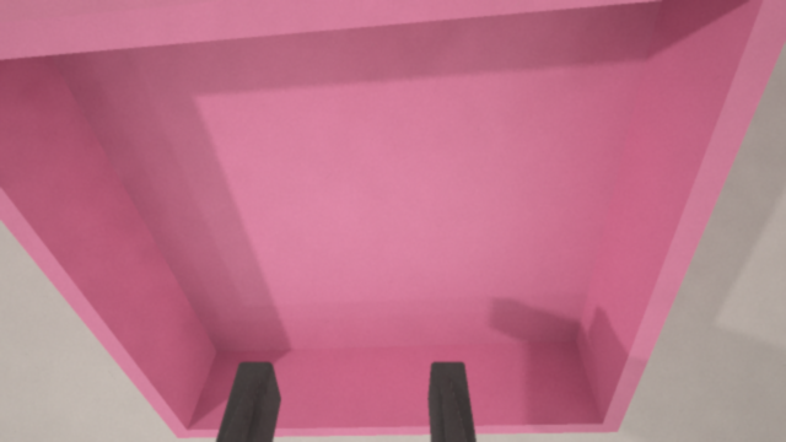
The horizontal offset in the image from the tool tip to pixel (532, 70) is 0.056 meters right.
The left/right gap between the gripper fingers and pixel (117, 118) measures 0.085 meters left.
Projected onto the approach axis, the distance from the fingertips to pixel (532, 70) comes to 0.067 meters.
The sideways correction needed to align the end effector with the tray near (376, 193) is 0.006 meters right.
